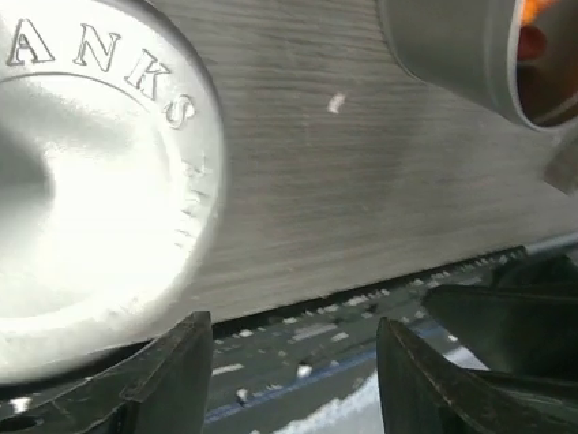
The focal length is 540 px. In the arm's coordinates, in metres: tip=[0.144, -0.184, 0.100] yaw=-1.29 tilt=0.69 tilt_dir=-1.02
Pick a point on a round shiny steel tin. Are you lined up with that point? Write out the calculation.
Round shiny steel tin: at (44, 133)
Where the gripper would land if it went straight down: (175, 214)
Offset right in the image ~ -0.034 m
Offset up in the image ~ 0.043 m
Image right, in the arm's axes = (cos(yaw), sin(yaw)) = (cos(-1.29), sin(-1.29)) = (0.277, -0.961)
Image up, in the arm's axes = (-sin(yaw), cos(yaw)) = (0.961, 0.277)
Move = offset right * image right + offset up * image up = -0.034 * (0.277, -0.961) + 0.043 * (0.961, 0.277) = (0.032, 0.045) m
Target = tip + move = (0.144, -0.184) + (0.032, 0.045) = (0.176, -0.139) m
Length of the move = sqrt(0.032**2 + 0.045**2) = 0.055 m
Lined up (within 0.02 m)? 0.055 >= 0.02, so no
